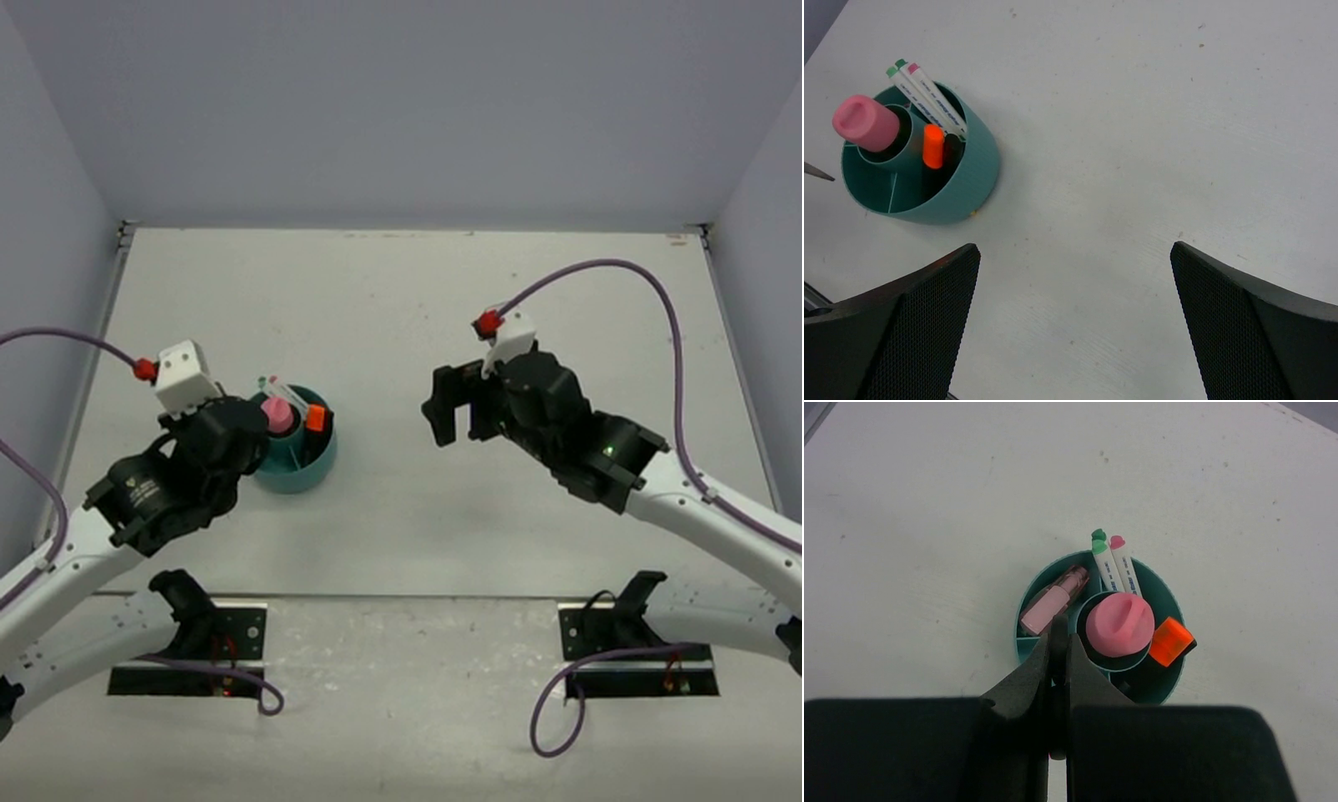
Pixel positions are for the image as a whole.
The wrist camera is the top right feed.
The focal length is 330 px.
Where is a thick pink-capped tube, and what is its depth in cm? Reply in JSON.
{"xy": [863, 122], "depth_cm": 27.2}
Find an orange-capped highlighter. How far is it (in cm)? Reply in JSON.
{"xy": [931, 145], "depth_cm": 29.5}
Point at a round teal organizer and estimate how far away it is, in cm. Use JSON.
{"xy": [962, 183], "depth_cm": 32.4}
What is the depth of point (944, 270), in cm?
11.2
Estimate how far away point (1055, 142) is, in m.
0.402
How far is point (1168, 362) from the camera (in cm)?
32.0
